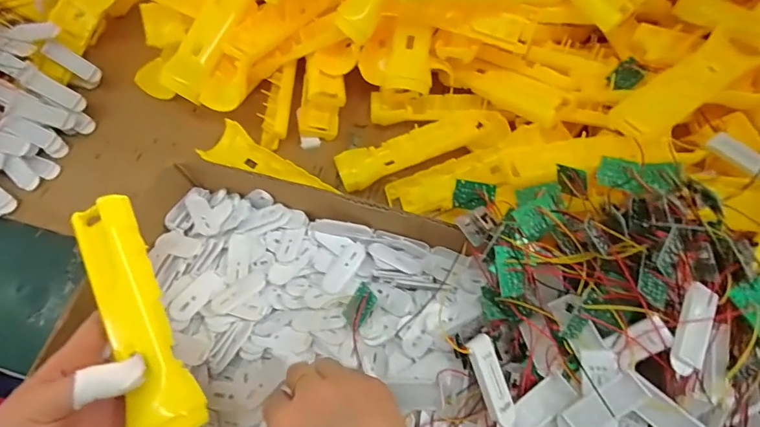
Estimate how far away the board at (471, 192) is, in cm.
36.0
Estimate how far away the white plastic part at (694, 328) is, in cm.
26.6
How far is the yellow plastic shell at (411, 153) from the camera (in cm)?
45.4
